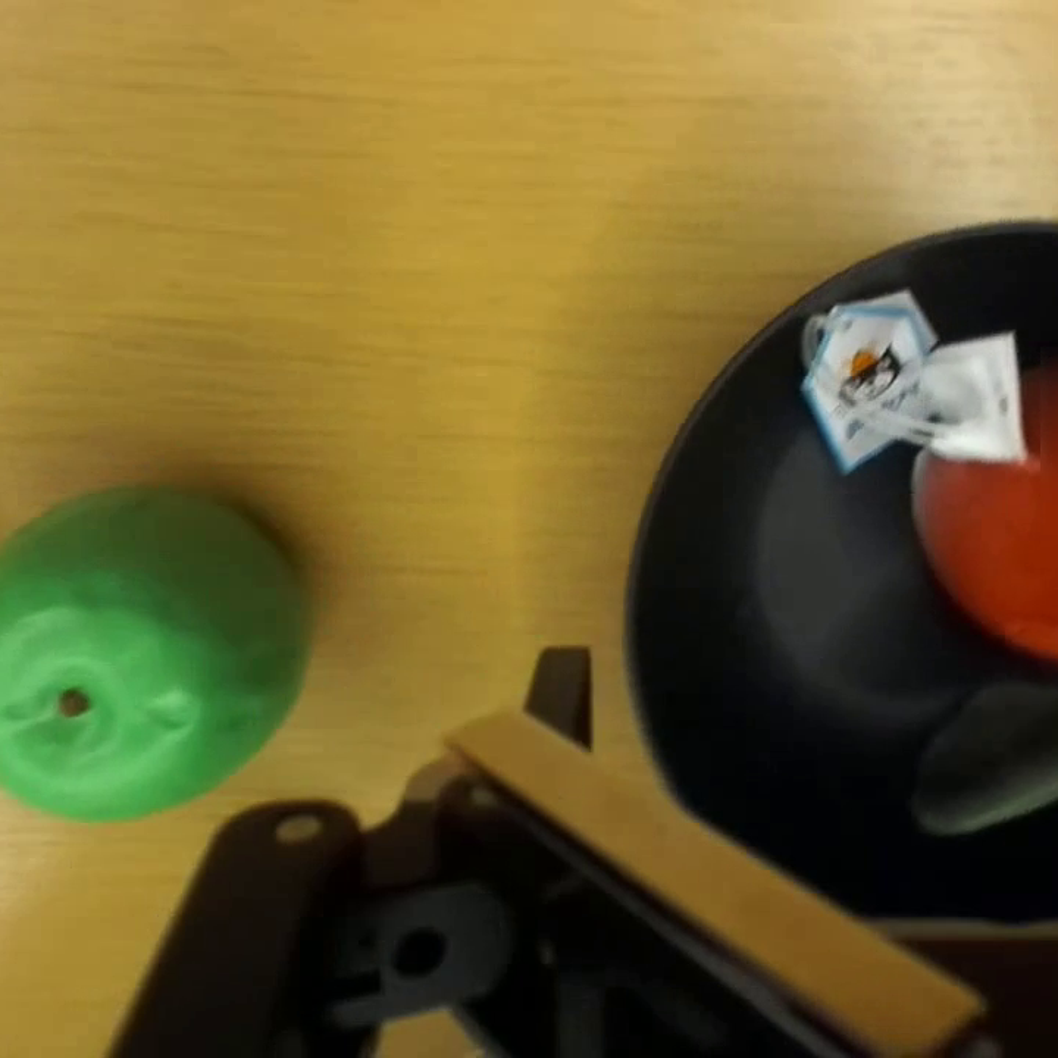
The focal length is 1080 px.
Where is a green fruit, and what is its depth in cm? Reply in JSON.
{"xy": [124, 656], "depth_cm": 22.9}
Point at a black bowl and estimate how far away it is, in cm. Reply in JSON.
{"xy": [810, 659], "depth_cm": 31.0}
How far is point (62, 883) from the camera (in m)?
0.318
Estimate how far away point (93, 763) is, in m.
0.235
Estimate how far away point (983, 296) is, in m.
0.248
